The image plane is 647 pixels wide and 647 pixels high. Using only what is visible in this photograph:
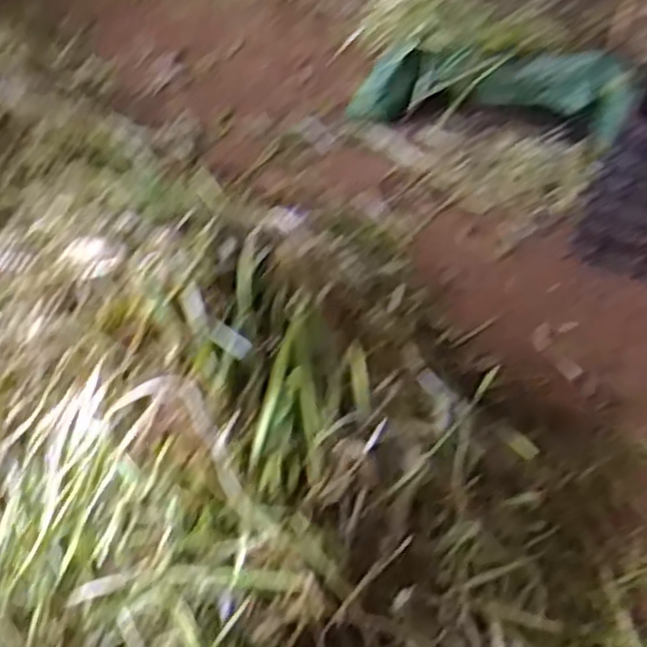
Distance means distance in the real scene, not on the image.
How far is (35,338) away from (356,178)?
91.0cm

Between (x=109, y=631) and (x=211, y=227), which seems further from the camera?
(x=211, y=227)

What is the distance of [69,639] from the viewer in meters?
0.74

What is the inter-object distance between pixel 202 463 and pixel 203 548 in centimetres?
8.7

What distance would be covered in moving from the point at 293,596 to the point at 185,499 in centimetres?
14.7

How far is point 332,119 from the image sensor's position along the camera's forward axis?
186.8 centimetres

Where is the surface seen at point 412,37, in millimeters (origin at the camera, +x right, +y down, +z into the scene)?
(172, -606, 1821)

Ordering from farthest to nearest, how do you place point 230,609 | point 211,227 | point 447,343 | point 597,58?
point 597,58 > point 447,343 > point 211,227 > point 230,609

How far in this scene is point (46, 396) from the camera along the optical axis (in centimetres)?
89.2

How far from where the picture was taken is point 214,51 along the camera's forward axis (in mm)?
2269

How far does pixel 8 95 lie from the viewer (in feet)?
5.49

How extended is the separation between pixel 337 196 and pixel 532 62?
53.4cm

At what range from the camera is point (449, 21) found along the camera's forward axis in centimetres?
180.5

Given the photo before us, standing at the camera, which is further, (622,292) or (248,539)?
(622,292)

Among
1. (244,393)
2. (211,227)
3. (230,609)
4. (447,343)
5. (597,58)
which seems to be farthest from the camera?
(597,58)

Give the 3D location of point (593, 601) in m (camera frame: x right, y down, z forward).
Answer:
(0.312, 0.334, 0.990)

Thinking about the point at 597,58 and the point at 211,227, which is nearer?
the point at 211,227

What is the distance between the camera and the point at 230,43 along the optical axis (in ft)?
7.50

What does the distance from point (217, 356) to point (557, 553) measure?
0.54m

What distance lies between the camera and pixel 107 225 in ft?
3.22

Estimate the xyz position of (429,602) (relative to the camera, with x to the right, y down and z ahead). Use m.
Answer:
(0.106, 0.292, 0.835)

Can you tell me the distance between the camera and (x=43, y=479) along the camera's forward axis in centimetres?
87.9

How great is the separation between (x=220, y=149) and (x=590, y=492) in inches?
43.26
